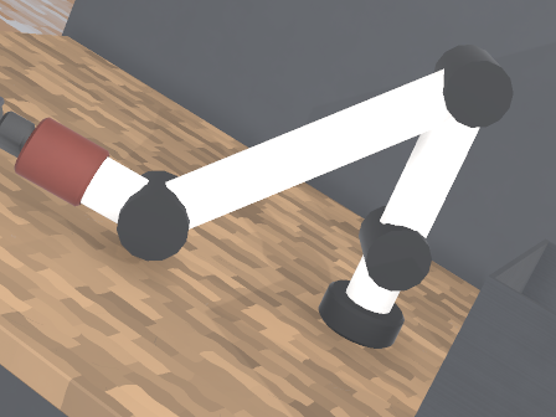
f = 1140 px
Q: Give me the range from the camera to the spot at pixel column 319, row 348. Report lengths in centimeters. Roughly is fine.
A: 117
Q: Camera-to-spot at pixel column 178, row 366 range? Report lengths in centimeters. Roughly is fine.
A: 101
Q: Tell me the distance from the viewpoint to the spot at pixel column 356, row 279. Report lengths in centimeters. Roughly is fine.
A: 122
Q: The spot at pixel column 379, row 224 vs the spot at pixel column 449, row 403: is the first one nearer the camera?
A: nope
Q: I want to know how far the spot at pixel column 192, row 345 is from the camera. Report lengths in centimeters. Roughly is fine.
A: 106
